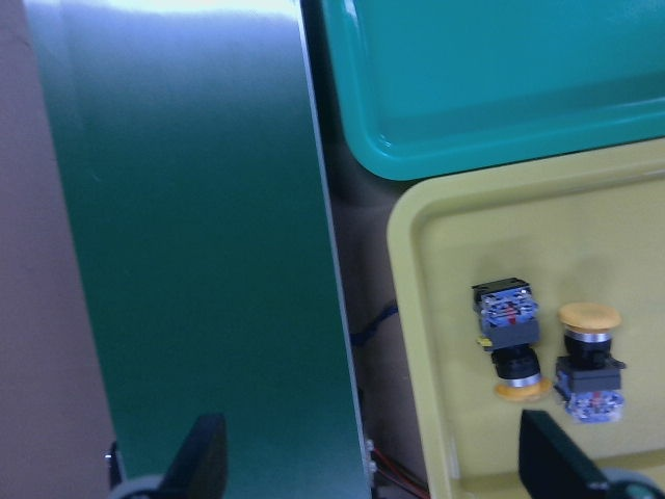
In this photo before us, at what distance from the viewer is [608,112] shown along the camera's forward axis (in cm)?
31.5

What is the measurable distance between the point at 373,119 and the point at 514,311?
0.518 feet

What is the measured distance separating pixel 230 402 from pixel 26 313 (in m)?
0.188

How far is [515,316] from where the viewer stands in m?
0.314

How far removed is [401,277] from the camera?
31.5cm

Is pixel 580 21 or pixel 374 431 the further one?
pixel 374 431

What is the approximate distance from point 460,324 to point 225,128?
21.0 cm

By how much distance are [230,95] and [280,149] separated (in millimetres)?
39

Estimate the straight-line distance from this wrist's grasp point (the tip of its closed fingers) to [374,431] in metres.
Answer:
0.217

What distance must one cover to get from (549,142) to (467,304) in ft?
0.400

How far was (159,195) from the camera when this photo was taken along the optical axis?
0.270 m

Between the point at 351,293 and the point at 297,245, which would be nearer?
the point at 297,245

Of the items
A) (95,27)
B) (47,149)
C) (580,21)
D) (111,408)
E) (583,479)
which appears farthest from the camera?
(47,149)

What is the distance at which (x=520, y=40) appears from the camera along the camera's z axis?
0.318 meters

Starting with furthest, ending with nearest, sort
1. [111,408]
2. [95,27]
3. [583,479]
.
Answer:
[111,408] → [95,27] → [583,479]

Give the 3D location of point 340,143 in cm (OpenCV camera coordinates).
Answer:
(0.1, -7.1, 33.1)

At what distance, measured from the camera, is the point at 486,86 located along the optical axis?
323 millimetres

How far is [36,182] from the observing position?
344mm

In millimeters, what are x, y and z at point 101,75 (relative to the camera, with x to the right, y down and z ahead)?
(-129, -93, 261)

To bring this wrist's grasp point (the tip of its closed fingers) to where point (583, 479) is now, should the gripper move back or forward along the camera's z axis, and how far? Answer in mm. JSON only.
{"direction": "back", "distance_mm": 50}

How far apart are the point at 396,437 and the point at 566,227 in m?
0.197

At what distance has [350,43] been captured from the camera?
0.297m

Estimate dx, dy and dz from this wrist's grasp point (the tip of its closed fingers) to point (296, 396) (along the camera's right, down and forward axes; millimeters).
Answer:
(-36, 29, 124)

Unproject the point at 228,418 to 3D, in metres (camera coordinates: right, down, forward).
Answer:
(-0.066, 0.103, 0.287)

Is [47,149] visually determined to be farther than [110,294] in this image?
Yes

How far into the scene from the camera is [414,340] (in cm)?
32.1

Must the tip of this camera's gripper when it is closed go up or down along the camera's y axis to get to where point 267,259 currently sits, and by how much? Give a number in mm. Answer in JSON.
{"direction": "up", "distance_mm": 53}
